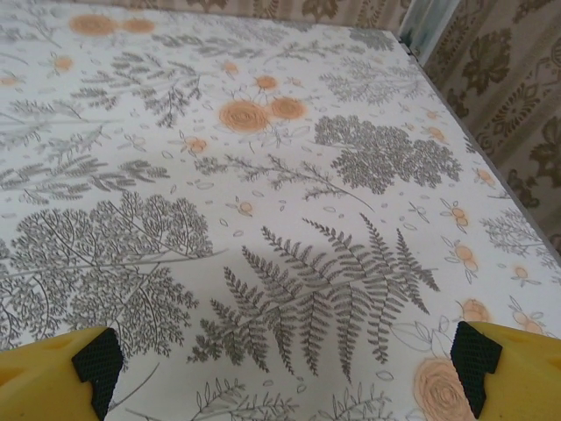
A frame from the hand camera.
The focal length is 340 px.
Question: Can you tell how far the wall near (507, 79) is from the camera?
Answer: 36.2 cm.

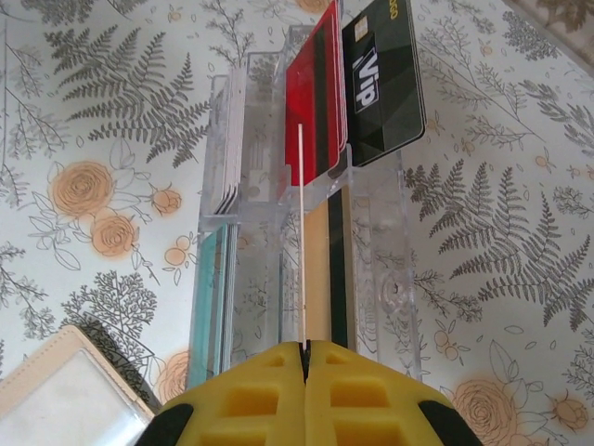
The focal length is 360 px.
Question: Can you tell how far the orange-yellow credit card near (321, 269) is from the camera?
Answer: 15.3 cm.

